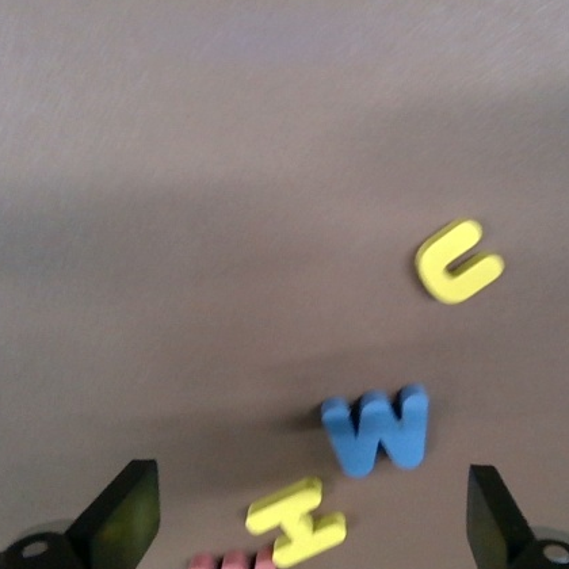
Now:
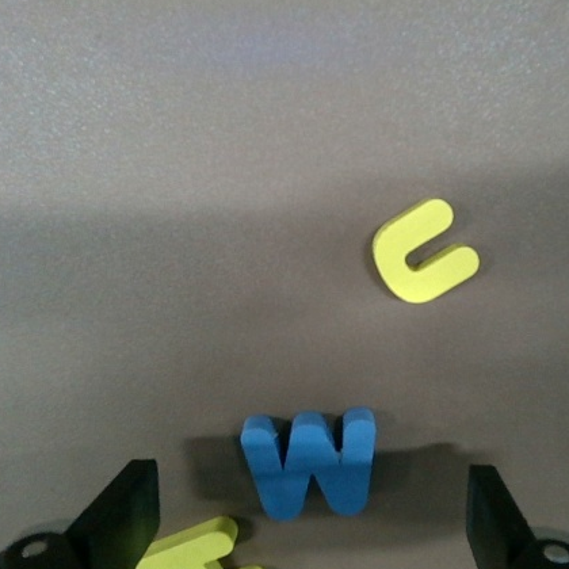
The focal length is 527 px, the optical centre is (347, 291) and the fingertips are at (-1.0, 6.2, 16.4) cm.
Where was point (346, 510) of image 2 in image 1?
[407, 465]
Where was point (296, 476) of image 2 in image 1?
[366, 442]
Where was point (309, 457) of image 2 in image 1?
[376, 426]
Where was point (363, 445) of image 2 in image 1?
[418, 414]
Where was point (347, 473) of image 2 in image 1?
[407, 437]
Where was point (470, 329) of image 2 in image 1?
[498, 317]
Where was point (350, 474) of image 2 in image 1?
[409, 438]
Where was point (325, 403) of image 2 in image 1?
[383, 378]
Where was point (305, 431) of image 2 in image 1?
[372, 406]
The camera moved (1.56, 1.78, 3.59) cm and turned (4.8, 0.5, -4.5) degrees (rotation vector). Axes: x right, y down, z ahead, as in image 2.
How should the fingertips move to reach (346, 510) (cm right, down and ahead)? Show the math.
Match in image 1: (407, 465)
Lens distortion: small
Corrected for the turn = (407, 465) rotated by (-4.8, -0.5, 4.5) degrees = (388, 519)
Disparity in x = 388 - 346 = 42 px
Pixels from centre = 388 - 347 = 41 px
Depth = (focal length · move right - pixels from centre · move ahead) / disparity = (527 · 1.56 - 41 · 3.59) / 42 = (822.12 - 147.19) / 42 = 674.93 / 42 = 16.1 cm
Right of the camera = (x - centre x) · depth / focal length = (346 - 347) · 16.1 / 527 = 0.0 cm
Down from the camera = (y - centre y) · depth / focal length = (510 - 291) · 16.1 / 527 = 6.7 cm
Offset = (right, down, depth) - fingertips = (0.0, 6.7, 16.1) - (-1.0, 6.2, 16.4) = (1.0, 0.5, -0.3) cm
Between the fingers? yes
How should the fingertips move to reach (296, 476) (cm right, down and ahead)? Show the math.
Match in image 1: (366, 442)
Lens distortion: small
Corrected for the turn = (366, 442) rotated by (-4.8, -0.5, 4.5) degrees = (348, 492)
Disparity in x = 348 - 296 = 52 px
Pixels from centre = 348 - 347 = 1 px
Depth = (focal length · move right - pixels from centre · move ahead) / disparity = (527 · 1.56 - 1 · 3.59) / 52 = (822.12 - 3.59) / 52 = 818.53 / 52 = 15.7 cm
Right of the camera = (x - centre x) · depth / focal length = (296 - 347) · 15.7 / 527 = -1.5 cm
Down from the camera = (y - centre y) · depth / focal length = (476 - 291) · 15.7 / 527 = 5.5 cm
Offset = (right, down, depth) - fingertips = (-1.5, 5.5, 15.7) - (-1.0, 6.2, 16.4) = (-0.5, -0.7, -0.7) cm
Between the fingers? yes
